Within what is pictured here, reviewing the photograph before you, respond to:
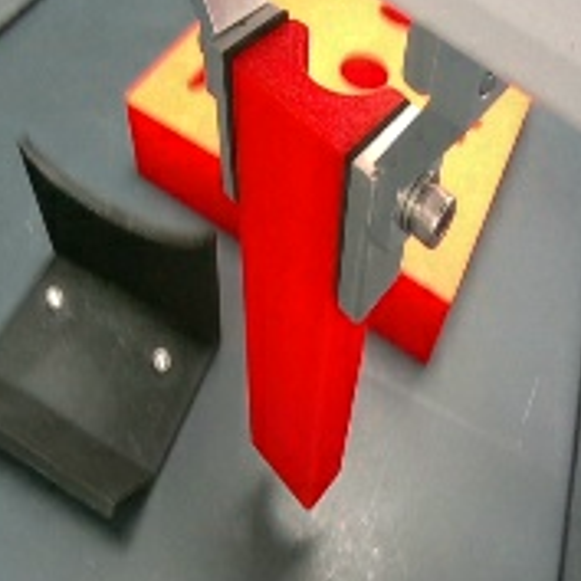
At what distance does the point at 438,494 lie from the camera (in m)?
0.278

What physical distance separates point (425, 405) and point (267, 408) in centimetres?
12.6

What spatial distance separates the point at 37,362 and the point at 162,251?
9.2cm

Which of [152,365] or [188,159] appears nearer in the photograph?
[152,365]

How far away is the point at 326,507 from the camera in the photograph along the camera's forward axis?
27.1 cm

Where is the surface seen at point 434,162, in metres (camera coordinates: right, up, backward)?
(0.034, 0.023, -0.124)

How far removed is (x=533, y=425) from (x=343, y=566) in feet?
0.441

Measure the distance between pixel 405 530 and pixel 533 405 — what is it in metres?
0.105

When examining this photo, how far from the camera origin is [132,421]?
278mm

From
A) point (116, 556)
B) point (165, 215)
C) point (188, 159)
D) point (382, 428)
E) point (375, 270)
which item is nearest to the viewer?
point (375, 270)

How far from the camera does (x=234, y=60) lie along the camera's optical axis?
0.138 metres

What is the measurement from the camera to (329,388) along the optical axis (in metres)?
0.183

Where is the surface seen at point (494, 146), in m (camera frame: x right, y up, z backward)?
(0.133, 0.071, -0.341)

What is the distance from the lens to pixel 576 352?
12.97 inches

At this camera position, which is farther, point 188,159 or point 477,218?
point 188,159

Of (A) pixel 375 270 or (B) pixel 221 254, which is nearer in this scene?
(A) pixel 375 270

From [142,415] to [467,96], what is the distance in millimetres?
228

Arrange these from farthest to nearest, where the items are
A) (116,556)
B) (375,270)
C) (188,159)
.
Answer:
(188,159), (116,556), (375,270)

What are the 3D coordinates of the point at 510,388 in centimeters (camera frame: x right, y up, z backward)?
(13.5, -4.5, -31.3)

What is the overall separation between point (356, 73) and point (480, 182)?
0.357 ft

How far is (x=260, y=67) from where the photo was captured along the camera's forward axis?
13.6 centimetres

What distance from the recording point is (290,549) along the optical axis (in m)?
0.259

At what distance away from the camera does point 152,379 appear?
0.956 ft
